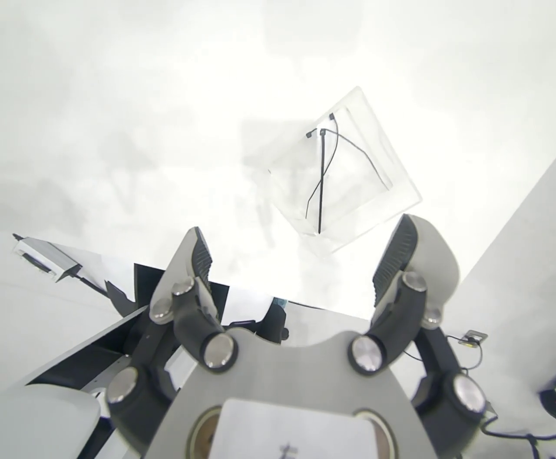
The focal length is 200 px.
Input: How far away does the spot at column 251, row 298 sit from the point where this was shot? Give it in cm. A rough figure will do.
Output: 67 cm.
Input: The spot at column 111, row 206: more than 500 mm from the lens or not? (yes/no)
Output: No.
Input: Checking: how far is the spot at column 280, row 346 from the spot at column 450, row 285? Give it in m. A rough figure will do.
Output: 0.07 m.
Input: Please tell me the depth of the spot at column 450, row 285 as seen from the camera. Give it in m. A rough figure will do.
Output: 0.07 m.
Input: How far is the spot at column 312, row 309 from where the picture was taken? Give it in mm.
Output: 1141 mm.
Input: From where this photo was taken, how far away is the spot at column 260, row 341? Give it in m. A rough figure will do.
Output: 0.06 m.
